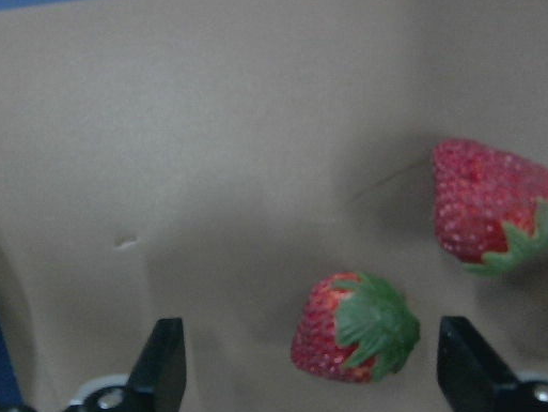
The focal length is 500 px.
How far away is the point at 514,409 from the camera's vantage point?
0.337 feet

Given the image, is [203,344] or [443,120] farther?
[203,344]

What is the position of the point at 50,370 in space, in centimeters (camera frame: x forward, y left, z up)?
(16.0, 7.2, -5.3)

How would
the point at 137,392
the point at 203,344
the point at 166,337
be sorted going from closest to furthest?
the point at 137,392
the point at 166,337
the point at 203,344

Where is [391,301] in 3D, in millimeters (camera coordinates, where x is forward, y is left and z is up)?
(131, -31, -25)

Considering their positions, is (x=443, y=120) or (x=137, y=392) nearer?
(x=137, y=392)

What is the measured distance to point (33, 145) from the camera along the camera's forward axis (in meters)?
0.140

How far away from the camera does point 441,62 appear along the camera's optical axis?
132 millimetres

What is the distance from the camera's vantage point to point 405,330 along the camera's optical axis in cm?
12.9

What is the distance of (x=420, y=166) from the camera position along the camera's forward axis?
0.462 feet

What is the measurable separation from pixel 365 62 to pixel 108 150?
7.4 centimetres

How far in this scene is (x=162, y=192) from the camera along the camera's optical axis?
144 millimetres

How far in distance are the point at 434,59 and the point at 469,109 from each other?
1.7cm

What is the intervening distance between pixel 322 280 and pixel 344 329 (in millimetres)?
23

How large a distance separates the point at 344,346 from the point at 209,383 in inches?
2.25

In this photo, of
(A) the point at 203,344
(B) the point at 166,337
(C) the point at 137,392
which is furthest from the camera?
(A) the point at 203,344

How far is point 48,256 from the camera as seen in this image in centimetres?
14.9

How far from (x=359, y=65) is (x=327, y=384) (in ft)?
0.325

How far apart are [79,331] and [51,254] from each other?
0.026 metres

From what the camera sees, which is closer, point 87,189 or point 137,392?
point 137,392

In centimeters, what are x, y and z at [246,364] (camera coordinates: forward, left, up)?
(15.9, 0.9, -5.1)

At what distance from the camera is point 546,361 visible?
0.157 m

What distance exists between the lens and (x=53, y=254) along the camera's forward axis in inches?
5.88
